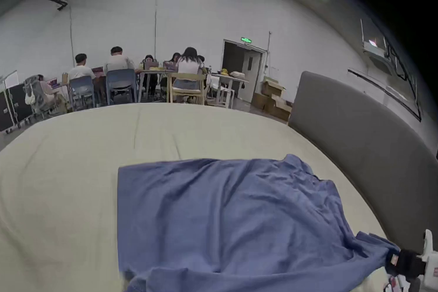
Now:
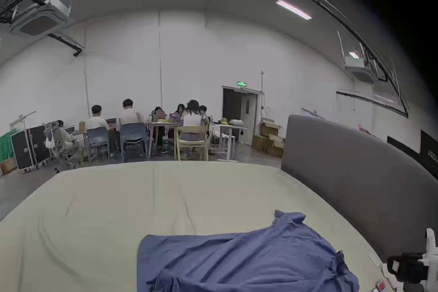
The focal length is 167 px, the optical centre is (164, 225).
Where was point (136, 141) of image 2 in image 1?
[124, 89]
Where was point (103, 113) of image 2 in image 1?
[89, 62]
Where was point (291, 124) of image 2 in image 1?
[304, 80]
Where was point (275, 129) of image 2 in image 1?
[278, 90]
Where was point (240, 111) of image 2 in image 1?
[242, 67]
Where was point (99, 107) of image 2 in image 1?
[83, 56]
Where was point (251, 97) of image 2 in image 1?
[255, 54]
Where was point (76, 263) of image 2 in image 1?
[24, 229]
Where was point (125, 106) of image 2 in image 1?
[113, 52]
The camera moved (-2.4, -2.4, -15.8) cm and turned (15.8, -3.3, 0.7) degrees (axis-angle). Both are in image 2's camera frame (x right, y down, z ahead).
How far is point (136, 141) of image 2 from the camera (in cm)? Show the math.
Same point in image 1: (124, 89)
Lens distortion: too large to triangulate
Depth by eye: about 280.6 cm
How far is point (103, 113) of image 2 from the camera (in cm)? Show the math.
Same point in image 1: (89, 62)
Lens distortion: too large to triangulate
Depth by eye: about 473.2 cm
